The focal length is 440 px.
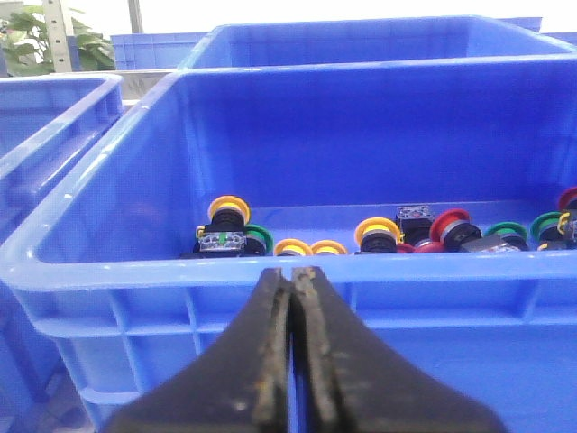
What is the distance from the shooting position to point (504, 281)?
0.167m

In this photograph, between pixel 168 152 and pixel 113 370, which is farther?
pixel 168 152

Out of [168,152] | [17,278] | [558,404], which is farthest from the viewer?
[168,152]

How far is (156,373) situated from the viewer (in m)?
0.196

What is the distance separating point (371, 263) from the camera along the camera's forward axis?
0.543 feet

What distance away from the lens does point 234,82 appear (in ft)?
1.419

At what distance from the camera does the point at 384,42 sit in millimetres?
684

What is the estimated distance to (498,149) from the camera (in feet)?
1.541

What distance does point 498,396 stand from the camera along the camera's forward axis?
20.2 cm

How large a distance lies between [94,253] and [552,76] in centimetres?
43.2

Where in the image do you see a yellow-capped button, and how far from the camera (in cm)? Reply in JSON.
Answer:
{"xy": [227, 210], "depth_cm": 39.4}

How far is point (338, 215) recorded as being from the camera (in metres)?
0.487

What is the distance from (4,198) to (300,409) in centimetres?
21.6

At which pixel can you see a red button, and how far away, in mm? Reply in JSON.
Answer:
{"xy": [450, 225], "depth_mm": 379}

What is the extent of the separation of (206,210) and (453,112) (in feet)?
0.902

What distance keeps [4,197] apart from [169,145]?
153mm

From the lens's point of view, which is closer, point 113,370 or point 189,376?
point 189,376

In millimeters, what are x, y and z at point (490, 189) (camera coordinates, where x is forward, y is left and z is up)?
(493, -222, 10)

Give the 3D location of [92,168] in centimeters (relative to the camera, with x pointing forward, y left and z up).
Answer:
(24.7, 10.9, 1.7)
